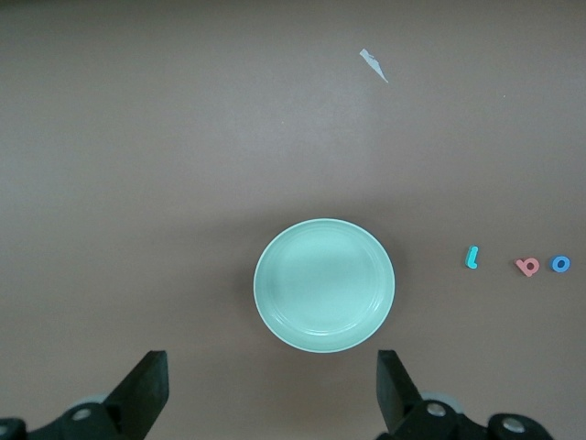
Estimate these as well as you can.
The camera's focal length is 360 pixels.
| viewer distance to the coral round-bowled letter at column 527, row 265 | 51.5cm |
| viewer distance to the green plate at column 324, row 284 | 51.6cm |
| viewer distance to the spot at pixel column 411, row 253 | 51.4cm |
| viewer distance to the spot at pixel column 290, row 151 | 49.0cm |
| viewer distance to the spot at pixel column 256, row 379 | 54.8cm |
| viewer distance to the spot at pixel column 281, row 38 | 46.5cm |
